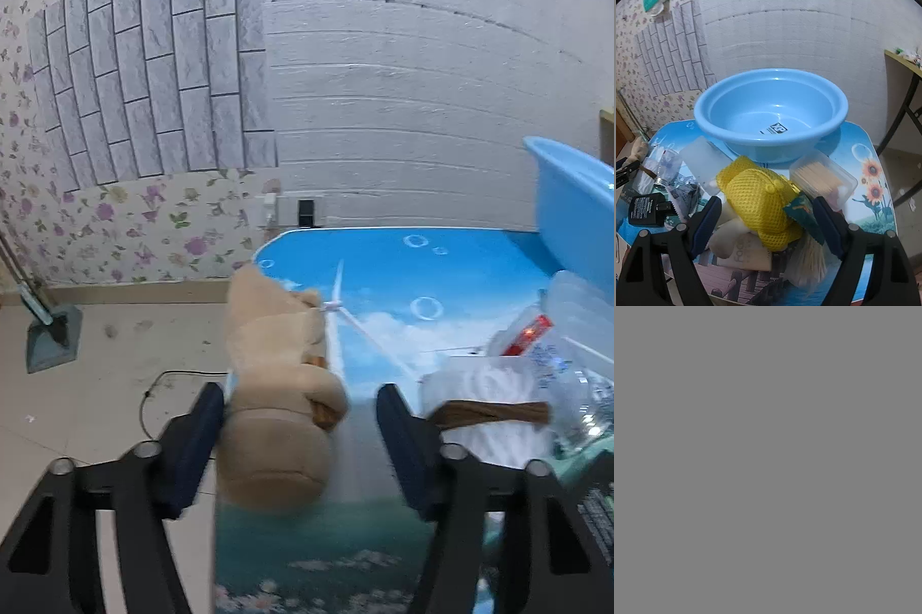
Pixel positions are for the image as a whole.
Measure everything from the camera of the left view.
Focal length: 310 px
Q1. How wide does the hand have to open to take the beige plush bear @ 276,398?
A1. About 4.1 cm

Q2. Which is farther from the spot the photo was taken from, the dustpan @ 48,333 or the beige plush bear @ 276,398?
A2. The dustpan

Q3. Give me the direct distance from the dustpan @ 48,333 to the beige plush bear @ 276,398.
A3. About 115.4 cm

